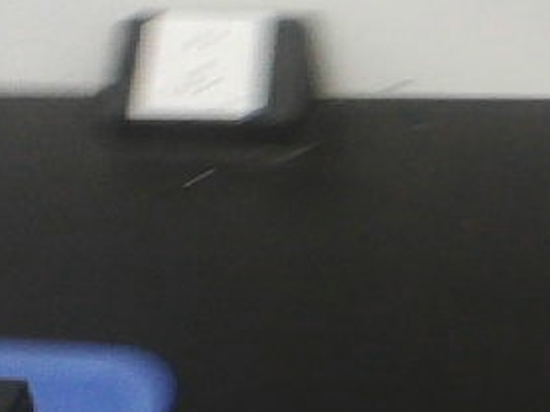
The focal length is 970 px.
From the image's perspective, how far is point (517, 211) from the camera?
592 mm

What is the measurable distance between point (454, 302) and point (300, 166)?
18.2 cm

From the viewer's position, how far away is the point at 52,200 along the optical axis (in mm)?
666

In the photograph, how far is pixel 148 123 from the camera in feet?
2.304

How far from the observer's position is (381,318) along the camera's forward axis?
523mm

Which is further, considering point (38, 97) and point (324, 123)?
point (38, 97)

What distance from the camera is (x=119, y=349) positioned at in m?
0.526

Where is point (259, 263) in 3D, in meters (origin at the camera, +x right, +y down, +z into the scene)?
(-0.009, 0.034, 0.578)

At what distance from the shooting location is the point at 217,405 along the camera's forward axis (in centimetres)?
48.2

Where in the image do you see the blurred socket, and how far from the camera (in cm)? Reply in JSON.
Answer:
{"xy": [207, 68], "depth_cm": 70.9}

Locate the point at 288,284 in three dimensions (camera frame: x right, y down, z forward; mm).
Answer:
(8, 45, 557)

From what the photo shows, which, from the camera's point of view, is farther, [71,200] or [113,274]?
[71,200]

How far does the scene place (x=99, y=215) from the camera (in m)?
0.642

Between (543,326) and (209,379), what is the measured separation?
0.572ft

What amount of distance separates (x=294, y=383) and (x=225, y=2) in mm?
352

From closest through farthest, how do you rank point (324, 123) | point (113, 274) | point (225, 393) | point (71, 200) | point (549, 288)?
point (225, 393) → point (549, 288) → point (113, 274) → point (71, 200) → point (324, 123)

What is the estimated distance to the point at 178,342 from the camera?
527mm

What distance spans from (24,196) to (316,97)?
22.2 cm
